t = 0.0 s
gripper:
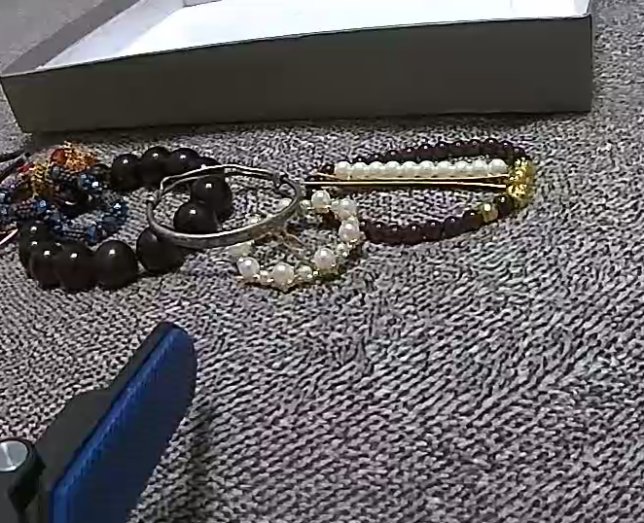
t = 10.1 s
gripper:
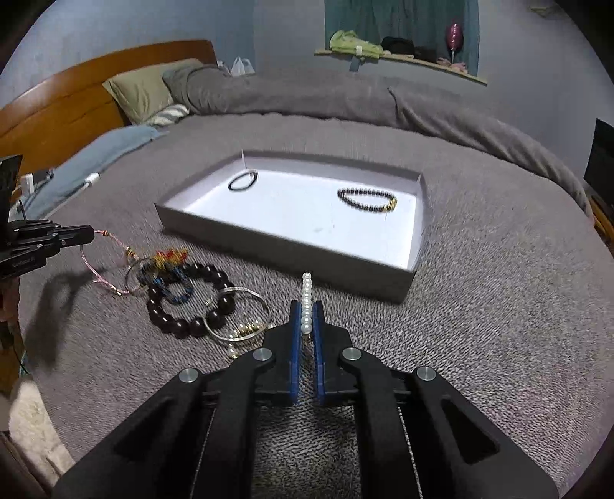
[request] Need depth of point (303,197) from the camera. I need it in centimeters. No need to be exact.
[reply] Roughly 30 centimetres from the viewpoint.
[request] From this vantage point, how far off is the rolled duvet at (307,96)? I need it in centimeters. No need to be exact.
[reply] It's about 68 centimetres away.
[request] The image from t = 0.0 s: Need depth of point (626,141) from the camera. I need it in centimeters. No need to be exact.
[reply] 17 centimetres.
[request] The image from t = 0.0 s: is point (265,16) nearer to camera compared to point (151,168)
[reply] Nope
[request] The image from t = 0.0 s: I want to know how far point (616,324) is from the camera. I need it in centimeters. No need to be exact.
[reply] About 12 centimetres from the camera.
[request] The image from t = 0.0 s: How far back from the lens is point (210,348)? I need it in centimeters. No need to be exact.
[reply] Its depth is about 15 centimetres.
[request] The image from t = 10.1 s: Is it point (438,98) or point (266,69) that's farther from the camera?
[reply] point (266,69)
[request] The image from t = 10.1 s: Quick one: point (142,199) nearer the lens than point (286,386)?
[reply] Nope
